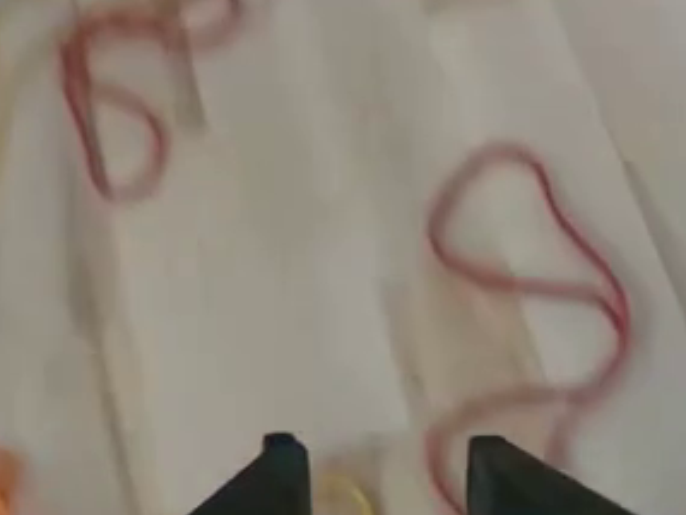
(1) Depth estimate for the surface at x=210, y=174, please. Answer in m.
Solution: Roughly 0.290 m.
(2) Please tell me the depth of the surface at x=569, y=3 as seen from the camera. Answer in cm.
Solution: Somewhere near 27.9 cm.
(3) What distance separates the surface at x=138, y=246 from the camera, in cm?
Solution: 28.7 cm, roughly.
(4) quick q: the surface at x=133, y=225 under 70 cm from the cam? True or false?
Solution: true
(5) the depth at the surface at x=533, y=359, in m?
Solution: Depth: 0.241 m.
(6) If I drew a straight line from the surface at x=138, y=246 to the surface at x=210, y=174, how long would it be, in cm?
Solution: Looks like 3.8 cm.
